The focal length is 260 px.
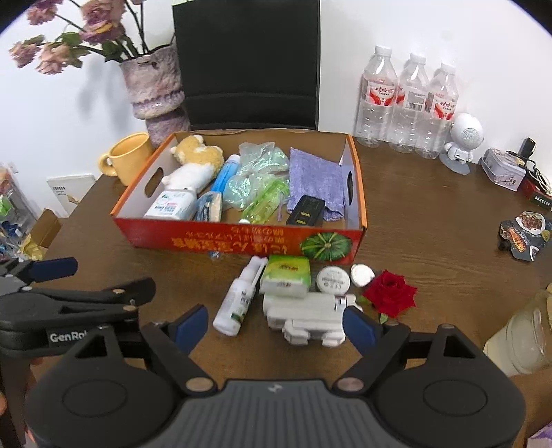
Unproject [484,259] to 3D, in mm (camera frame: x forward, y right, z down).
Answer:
(311, 330, 19)

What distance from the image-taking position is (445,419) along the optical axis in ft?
0.121

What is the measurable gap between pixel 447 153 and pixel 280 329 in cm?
53.2

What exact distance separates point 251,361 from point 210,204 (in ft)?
0.663

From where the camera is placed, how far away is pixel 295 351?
0.256m

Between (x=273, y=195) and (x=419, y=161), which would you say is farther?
(x=419, y=161)

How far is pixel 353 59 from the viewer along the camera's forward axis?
15.33 inches

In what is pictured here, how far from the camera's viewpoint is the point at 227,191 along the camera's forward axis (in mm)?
355

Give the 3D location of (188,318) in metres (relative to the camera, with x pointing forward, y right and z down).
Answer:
(0.114, -0.042, 0.034)

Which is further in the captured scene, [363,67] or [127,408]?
[363,67]

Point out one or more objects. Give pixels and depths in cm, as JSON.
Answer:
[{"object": "spray bottle", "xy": [237, 300], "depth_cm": 26.6}, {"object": "orange cardboard box", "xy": [241, 238], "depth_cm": 29.6}]

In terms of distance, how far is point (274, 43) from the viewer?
12.15 inches

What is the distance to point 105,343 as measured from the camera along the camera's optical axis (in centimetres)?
6.7

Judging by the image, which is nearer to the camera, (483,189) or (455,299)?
(455,299)

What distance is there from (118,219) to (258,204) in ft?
0.643

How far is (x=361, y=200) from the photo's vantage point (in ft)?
0.941

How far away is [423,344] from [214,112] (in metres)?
0.492

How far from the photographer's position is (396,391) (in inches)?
1.96
